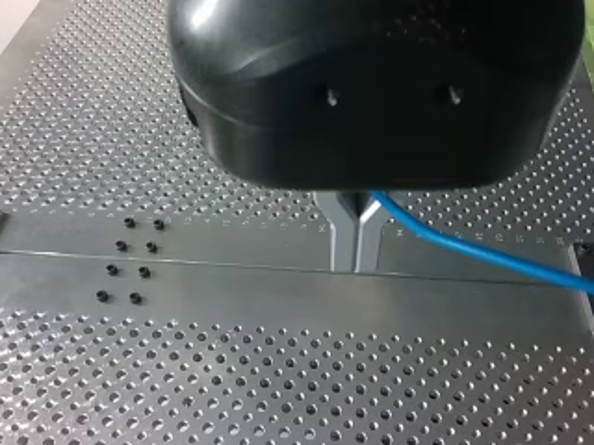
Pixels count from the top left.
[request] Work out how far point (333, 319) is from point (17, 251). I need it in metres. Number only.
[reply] 0.32
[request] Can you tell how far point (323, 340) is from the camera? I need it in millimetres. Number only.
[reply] 492
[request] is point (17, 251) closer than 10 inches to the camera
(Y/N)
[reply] N
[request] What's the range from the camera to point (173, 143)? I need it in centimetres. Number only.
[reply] 66
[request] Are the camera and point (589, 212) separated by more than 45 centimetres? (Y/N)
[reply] Y
